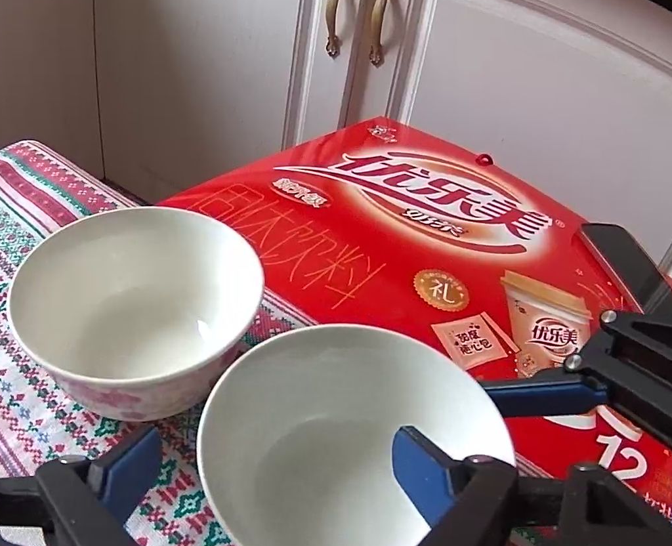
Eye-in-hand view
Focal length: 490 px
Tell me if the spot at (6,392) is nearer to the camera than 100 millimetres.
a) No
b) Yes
a
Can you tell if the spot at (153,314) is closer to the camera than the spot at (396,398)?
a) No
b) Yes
a
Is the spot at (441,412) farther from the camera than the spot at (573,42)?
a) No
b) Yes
a
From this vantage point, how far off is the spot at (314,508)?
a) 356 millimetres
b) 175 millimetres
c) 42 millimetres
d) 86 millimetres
b
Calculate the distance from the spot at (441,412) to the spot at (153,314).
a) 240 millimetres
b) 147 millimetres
b
